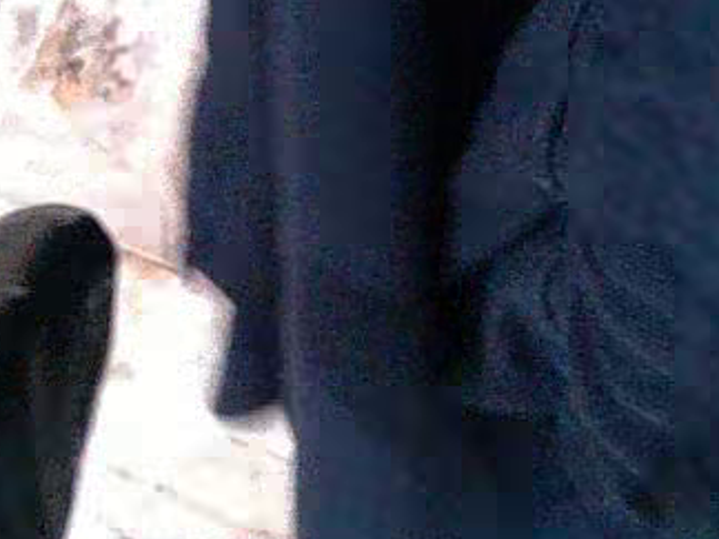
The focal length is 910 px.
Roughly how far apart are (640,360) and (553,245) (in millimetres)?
13

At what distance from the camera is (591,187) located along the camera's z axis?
0.075 m

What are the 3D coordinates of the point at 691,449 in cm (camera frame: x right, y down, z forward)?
(2.6, 1.4, 7.3)

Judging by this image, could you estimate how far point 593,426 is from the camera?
0.078m

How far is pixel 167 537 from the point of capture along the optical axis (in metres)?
0.786

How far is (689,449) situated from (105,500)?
79.1 cm

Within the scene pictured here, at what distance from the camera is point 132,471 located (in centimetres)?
81.5

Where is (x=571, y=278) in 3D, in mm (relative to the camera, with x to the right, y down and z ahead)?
(18, 1, 79)

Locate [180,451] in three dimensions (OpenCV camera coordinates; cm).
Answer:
(-16.3, 16.5, 82.8)

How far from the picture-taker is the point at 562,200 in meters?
0.078

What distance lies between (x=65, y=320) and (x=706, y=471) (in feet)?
0.184

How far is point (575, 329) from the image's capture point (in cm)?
7.8

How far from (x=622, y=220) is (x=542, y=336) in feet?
0.051

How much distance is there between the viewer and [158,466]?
0.819 m

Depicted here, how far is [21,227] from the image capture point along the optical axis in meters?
0.090

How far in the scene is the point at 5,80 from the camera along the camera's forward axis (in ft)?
3.580
